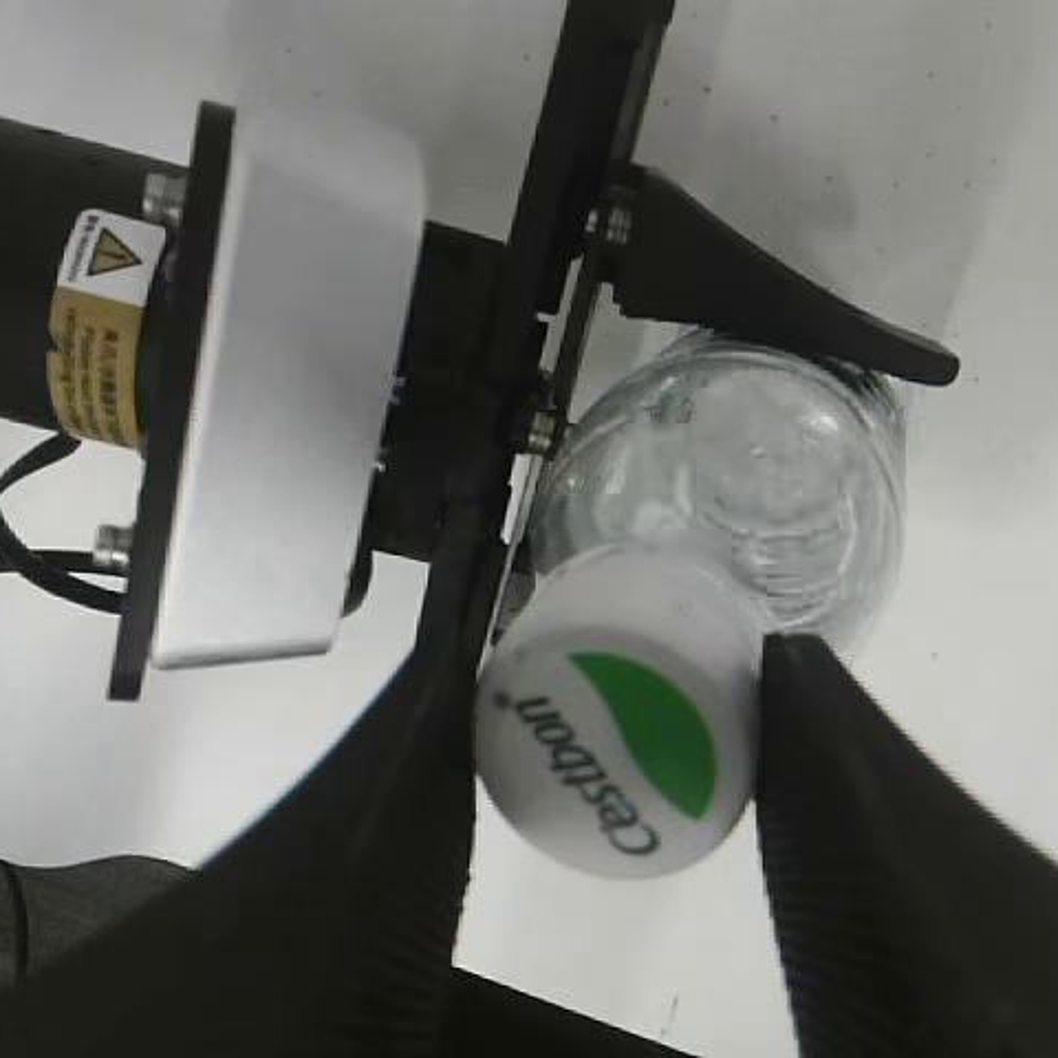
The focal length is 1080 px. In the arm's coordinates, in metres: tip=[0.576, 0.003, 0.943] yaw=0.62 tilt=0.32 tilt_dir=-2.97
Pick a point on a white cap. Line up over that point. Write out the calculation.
White cap: at (616, 748)
Spot straight below the gripper: (621, 716)
Gap right in the image ≈ 0.002 m
Gap up in the image ≈ 0.000 m
Image right, in the arm's axes = (cos(yaw), sin(yaw)) = (cos(0.62), sin(0.62)) = (0.814, 0.581)
Image up, in the arm's axes = (-sin(yaw), cos(yaw)) = (-0.581, 0.814)
Move = gap right × image right + gap up × image up = 0.002 × (0.814, 0.581) + 0.000 × (-0.581, 0.814) = (0.002, 0.001) m
Target = tip + move = (0.576, 0.003) + (0.002, 0.001) = (0.578, 0.004) m
Length of the move = √(0.002² + 0.001²) = 0.002 m
Lined up to begin with (within 0.02 m)? 0.002 < 0.02, so yes
